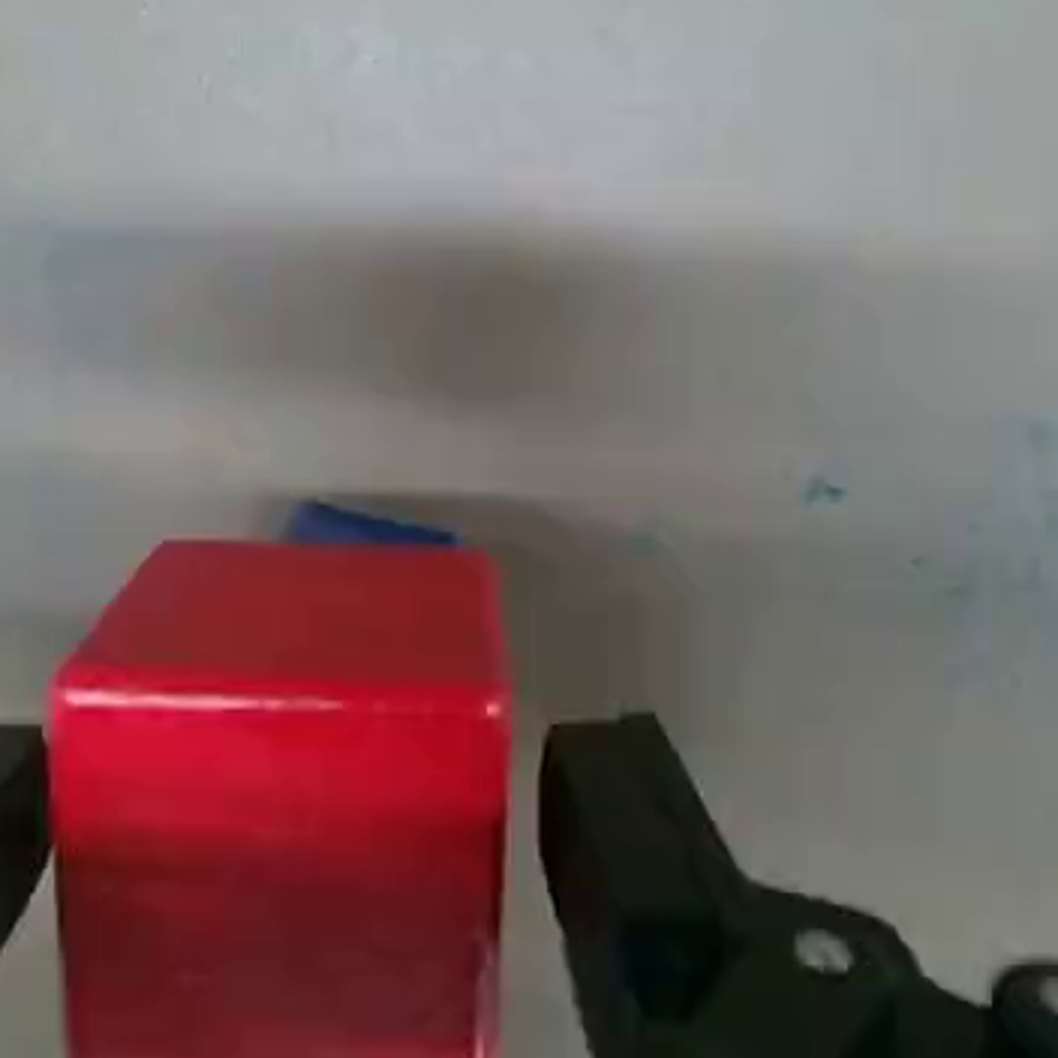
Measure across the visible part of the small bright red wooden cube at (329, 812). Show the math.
True size ~ 4.7 cm
Edge pixels: (52, 804), (503, 817)
Size in pixels = sqrt((503 - 52)**2 + (817 - 804)**2) = 451 px
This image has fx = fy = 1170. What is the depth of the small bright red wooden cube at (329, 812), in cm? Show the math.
Distance from the camera = focal length * true size / size in pixels = 1170 * 4.7 / 451 = 12.2 cm
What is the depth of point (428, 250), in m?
0.216
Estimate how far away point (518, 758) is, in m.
0.229
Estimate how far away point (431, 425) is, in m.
0.220
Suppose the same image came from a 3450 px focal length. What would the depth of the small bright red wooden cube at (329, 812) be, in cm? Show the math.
Distance from the camera = focal length * true size / size in pixels = 3450 * 4.7 / 451 = 36.0 cm
